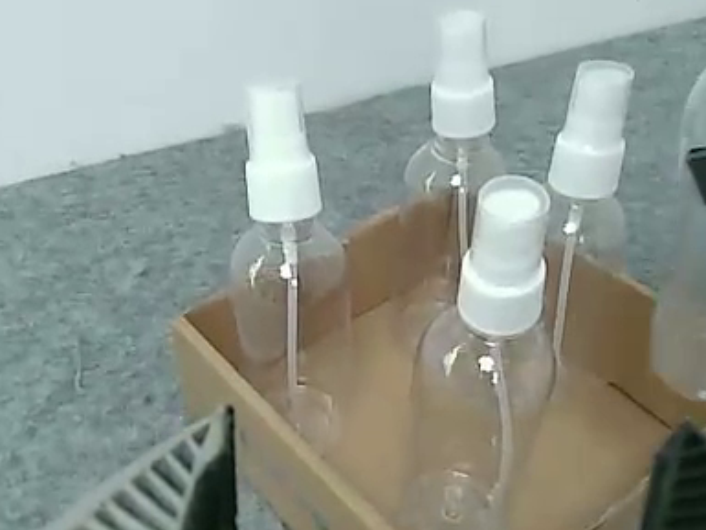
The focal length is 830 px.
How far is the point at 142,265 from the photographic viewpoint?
18.98 inches

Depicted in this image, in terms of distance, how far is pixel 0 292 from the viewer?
458 mm

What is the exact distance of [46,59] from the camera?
1.745ft

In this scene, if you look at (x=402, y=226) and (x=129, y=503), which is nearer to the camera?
(x=129, y=503)

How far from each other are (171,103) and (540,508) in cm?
38.1

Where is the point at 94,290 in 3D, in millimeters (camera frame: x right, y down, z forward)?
(-146, 14, 463)

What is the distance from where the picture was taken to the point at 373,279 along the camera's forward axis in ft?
1.436

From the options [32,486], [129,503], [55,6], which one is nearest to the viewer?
[129,503]

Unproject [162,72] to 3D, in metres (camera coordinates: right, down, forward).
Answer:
(-0.132, -0.133, 0.572)

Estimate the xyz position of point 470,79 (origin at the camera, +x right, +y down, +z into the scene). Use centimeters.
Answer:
(5.1, -8.1, 37.0)

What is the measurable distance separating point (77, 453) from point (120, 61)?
0.282 metres

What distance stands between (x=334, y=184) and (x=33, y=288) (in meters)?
0.214

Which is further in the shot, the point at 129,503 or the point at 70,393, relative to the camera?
the point at 70,393

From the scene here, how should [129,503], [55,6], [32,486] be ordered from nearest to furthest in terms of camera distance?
1. [129,503]
2. [32,486]
3. [55,6]

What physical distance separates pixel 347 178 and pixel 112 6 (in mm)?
190

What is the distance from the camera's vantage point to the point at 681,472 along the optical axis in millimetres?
106

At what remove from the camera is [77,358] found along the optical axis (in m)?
0.425

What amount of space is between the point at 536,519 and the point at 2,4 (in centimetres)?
41.8

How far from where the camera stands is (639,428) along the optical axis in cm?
39.0

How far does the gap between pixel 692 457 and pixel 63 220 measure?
456 mm

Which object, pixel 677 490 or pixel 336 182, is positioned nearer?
pixel 677 490

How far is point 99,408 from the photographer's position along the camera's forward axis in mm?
403

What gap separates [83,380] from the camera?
415 mm
